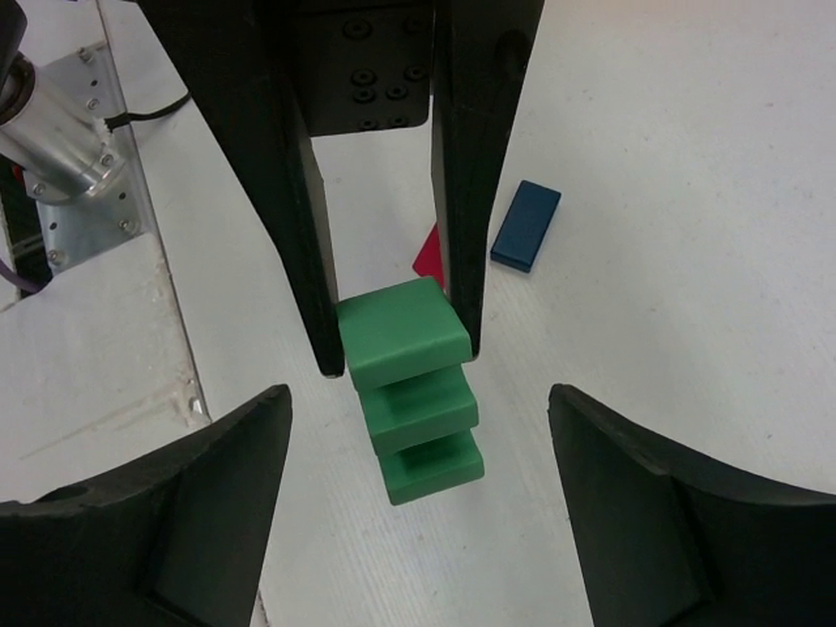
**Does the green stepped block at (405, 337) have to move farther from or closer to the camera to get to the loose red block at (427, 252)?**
farther

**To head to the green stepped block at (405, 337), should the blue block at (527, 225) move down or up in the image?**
down

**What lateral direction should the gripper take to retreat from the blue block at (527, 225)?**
left

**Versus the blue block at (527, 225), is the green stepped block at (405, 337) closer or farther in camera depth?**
closer

